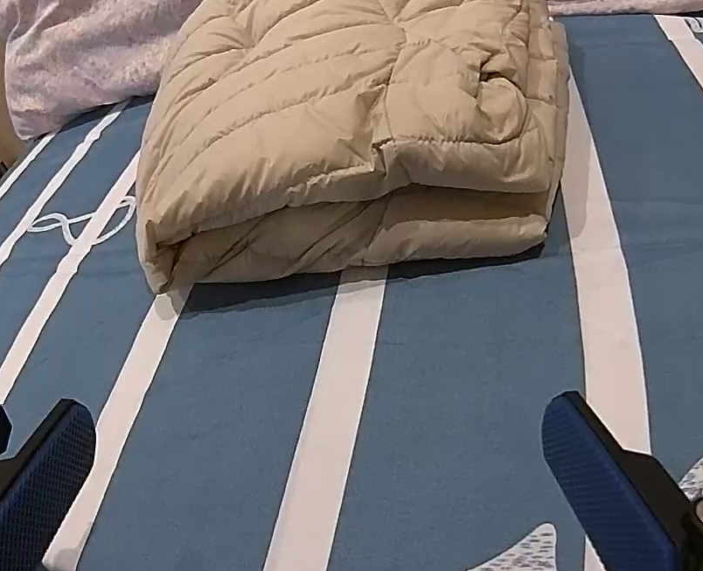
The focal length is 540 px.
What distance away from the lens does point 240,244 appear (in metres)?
0.300

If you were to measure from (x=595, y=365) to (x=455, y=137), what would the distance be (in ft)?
0.411

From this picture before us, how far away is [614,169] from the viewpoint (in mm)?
300

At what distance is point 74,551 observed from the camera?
23.0 cm

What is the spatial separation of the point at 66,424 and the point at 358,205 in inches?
8.23

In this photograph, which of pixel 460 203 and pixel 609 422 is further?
pixel 460 203

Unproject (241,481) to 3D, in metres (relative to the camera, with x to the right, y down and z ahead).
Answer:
(-0.050, 0.093, 0.238)

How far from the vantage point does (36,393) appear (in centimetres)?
31.7

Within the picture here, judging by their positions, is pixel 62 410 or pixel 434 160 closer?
pixel 62 410

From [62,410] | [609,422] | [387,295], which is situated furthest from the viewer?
[387,295]

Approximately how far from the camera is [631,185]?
0.286 m

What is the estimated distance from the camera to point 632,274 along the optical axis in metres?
0.248

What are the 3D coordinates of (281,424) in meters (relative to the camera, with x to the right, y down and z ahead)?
(-0.033, 0.068, 0.254)

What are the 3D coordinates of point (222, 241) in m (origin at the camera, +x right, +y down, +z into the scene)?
(-0.073, -0.025, 0.300)

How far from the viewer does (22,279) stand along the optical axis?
420mm

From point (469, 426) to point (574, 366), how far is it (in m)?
0.055

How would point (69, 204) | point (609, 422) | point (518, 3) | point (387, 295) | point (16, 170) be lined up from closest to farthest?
point (609, 422) < point (387, 295) < point (518, 3) < point (69, 204) < point (16, 170)

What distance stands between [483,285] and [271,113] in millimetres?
144

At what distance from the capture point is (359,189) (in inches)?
10.50

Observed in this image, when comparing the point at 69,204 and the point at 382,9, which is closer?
the point at 382,9

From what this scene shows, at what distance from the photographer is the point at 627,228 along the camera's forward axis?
0.879 feet

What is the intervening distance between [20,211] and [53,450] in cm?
54.5

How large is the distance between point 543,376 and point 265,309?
0.523ft
